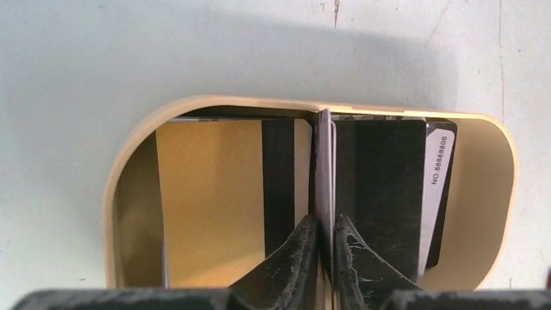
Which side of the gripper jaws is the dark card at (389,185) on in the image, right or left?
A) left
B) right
B
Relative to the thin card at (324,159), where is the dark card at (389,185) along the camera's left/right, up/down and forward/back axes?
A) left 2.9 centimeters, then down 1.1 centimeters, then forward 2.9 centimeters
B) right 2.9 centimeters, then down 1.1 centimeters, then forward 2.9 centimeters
B
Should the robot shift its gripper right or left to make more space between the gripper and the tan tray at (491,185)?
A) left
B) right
A
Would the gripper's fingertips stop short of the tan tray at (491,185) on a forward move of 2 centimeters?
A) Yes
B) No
A
